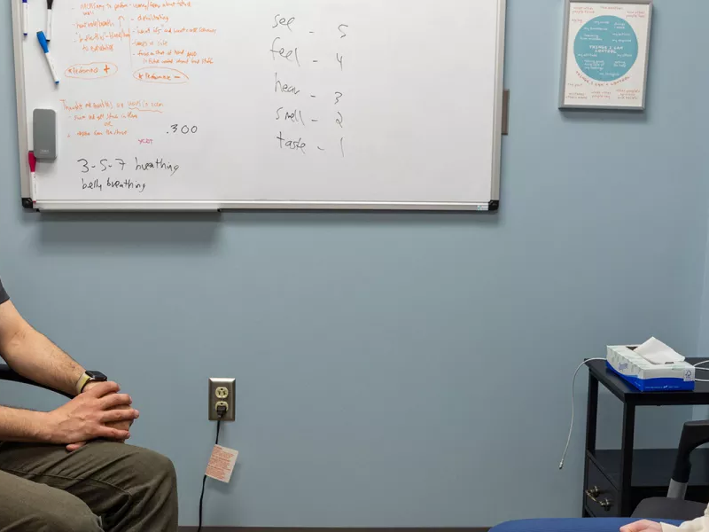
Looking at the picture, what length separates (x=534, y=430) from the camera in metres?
2.10

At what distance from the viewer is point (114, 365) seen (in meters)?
2.04

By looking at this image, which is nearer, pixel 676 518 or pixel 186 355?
pixel 676 518

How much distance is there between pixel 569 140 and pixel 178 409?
4.65 ft

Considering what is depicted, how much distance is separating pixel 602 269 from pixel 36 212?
1.68 m

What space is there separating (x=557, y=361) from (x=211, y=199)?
115 cm

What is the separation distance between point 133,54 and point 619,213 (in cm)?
148

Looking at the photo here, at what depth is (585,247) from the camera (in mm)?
2036

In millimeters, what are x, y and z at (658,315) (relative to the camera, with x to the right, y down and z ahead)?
(930, 150, 2065)

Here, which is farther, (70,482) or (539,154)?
(539,154)

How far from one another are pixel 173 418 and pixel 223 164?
78cm

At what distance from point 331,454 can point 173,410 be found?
1.64 feet

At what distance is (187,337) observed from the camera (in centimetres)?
203

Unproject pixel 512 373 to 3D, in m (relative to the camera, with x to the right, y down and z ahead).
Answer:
(0.49, 0.33, 2.08)

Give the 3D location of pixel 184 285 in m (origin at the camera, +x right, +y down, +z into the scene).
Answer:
(-0.50, 0.06, 2.01)

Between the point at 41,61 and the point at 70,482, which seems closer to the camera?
the point at 70,482

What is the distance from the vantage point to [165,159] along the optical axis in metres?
1.94

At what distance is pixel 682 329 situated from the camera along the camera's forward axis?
2.07m

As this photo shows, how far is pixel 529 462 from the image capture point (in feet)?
6.92

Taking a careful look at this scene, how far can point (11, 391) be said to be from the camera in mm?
2026

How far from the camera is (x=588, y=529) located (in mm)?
1184
